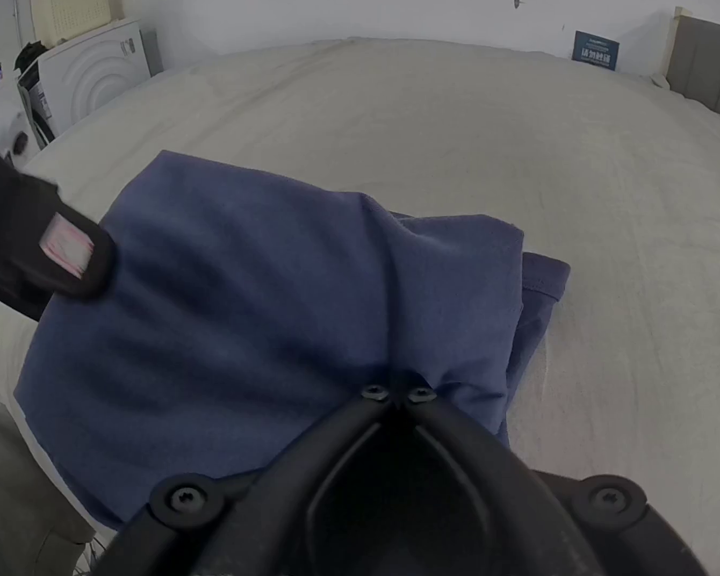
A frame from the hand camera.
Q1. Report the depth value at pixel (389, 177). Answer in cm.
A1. 21.1 cm.

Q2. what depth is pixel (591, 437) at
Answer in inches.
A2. 3.7 in.

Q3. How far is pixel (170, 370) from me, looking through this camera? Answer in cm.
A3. 11.6 cm.

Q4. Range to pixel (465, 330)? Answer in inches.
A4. 4.3 in.

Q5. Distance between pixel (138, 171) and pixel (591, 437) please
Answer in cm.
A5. 42.8 cm.

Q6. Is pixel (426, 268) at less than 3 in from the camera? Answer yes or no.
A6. No.

